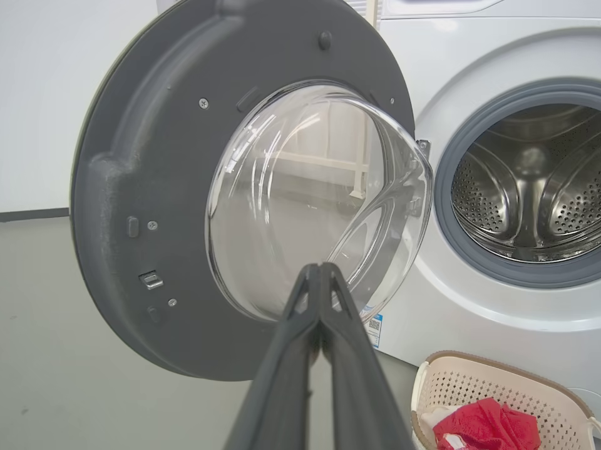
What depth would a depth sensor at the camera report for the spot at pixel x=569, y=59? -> approximately 13.8 in
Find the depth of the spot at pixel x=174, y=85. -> approximately 8.7 in
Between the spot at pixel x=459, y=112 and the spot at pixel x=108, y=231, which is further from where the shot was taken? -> the spot at pixel x=459, y=112
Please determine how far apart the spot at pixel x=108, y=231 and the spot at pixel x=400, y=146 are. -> approximately 11.9 in
